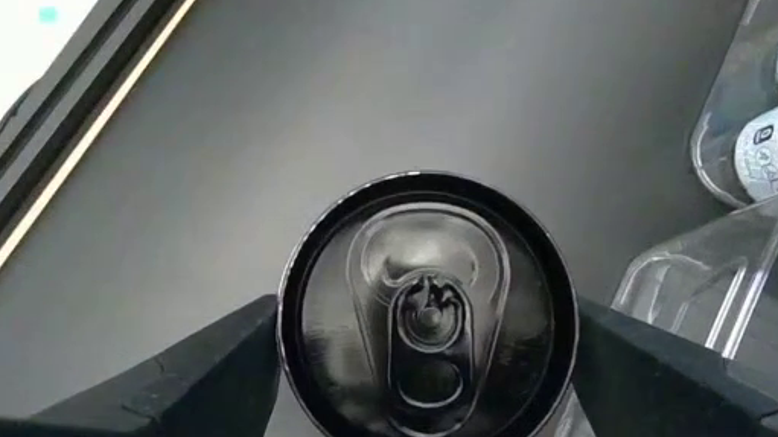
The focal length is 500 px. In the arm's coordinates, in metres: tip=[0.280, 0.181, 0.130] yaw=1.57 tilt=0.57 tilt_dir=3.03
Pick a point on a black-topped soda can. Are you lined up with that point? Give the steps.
Black-topped soda can: at (427, 314)
Going straight down, the gripper lands at: (433, 316)
Error right in the image ~ -0.004 m
Error up in the image ~ -0.001 m
Image right, in the arm's axes = (cos(yaw), sin(yaw)) = (cos(1.57), sin(1.57)) = (0.001, 1.000)
Image up, in the arm's axes = (-sin(yaw), cos(yaw)) = (-1.000, 0.001)
Move = error right * image right + error up * image up = -0.004 * (0.001, 1.000) + (-0.001) * (-1.000, 0.001) = (0.001, -0.004) m
New position = tip + move = (0.280, 0.181) + (0.001, -0.004) = (0.281, 0.177) m
Length of the move = sqrt(0.001**2 + (-0.004)**2) = 0.004 m
Lined up (within 0.02 m)? 0.004 < 0.02, so yes
